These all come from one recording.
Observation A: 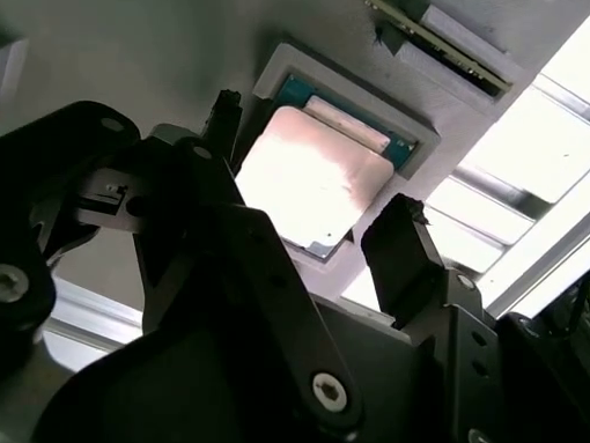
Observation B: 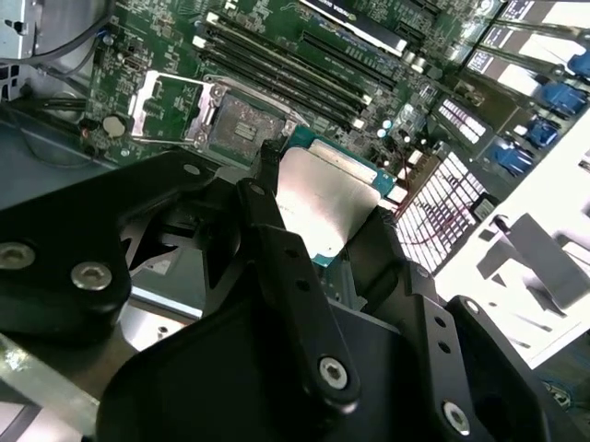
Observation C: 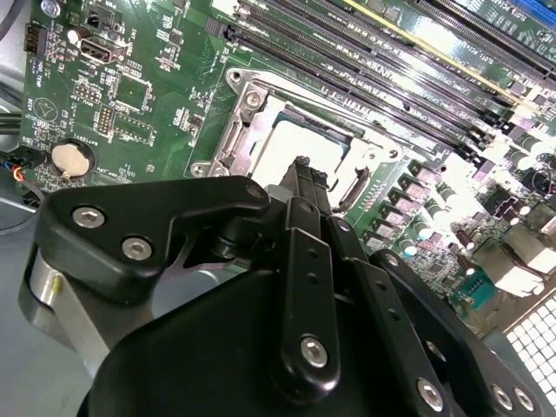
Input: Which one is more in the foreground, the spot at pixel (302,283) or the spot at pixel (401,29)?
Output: the spot at pixel (302,283)
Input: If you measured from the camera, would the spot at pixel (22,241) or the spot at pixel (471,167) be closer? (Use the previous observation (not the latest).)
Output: the spot at pixel (22,241)
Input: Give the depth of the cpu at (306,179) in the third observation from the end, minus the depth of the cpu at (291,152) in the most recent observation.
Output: -0.036 m
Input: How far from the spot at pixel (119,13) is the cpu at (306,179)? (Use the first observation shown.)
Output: 0.075 m
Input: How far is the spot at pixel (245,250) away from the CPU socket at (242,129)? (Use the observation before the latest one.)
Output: 0.269 m
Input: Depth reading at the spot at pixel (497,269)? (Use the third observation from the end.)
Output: 0.197 m
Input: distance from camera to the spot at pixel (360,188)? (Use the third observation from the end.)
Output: 0.148 m
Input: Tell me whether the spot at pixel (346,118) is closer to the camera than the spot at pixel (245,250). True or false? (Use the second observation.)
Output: false
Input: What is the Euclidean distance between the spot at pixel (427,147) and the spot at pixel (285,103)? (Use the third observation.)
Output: 0.083 m
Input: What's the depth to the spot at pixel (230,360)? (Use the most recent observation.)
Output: 0.062 m
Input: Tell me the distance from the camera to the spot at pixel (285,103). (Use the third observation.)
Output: 0.170 m
